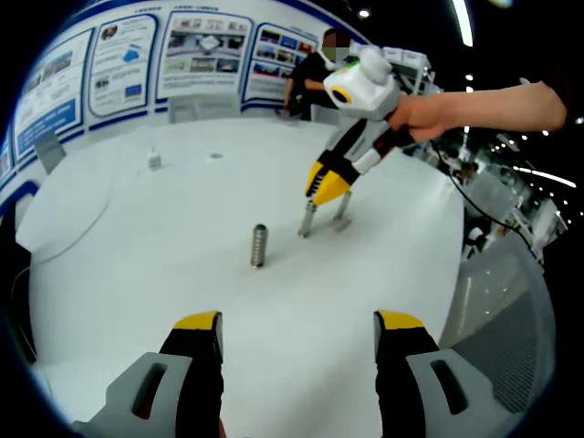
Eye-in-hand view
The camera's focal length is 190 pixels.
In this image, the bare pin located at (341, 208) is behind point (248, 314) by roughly 6 inches.
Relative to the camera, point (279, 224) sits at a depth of 12 inches.
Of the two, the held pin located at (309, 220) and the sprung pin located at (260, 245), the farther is the held pin.
